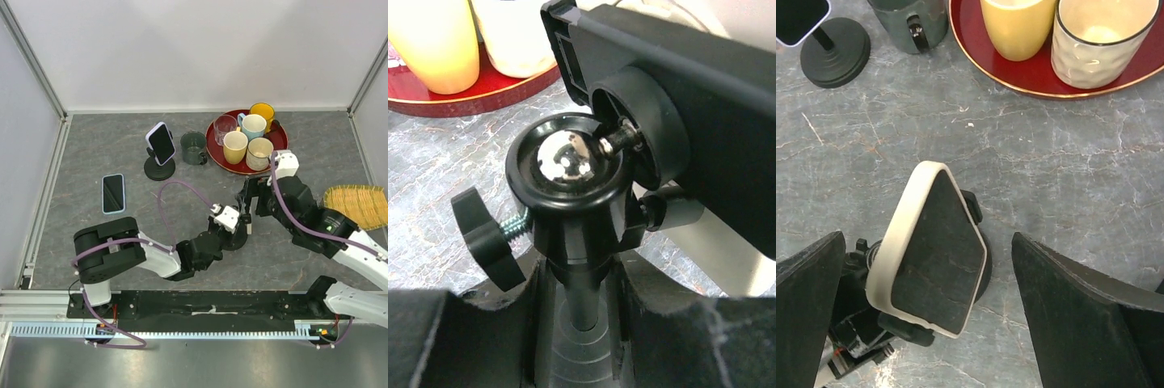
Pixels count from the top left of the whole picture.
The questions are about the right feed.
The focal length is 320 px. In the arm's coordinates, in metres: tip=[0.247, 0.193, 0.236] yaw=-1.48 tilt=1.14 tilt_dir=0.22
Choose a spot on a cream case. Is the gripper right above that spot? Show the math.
Cream case: at (933, 250)
Where the gripper would land: (933, 241)
Offset right in the picture: about -0.001 m
Offset up in the picture: about -0.004 m
Picture right, in the arm's axes = (cos(yaw), sin(yaw)) = (cos(-1.48), sin(-1.48)) = (0.091, -0.996)
Picture up, in the arm's axes = (-sin(yaw), cos(yaw)) = (0.996, 0.091)
Move = offset right * picture right + offset up * picture up = -0.001 * (0.091, -0.996) + (-0.004) * (0.996, 0.091) = (-0.004, 0.001) m
New position = tip + move = (0.247, 0.193) + (-0.004, 0.001) = (0.243, 0.194) m
Length of the move = sqrt((-0.004)^2 + 0.001^2) = 0.004 m
Lined up (within 0.02 m)? 0.004 < 0.02, so yes
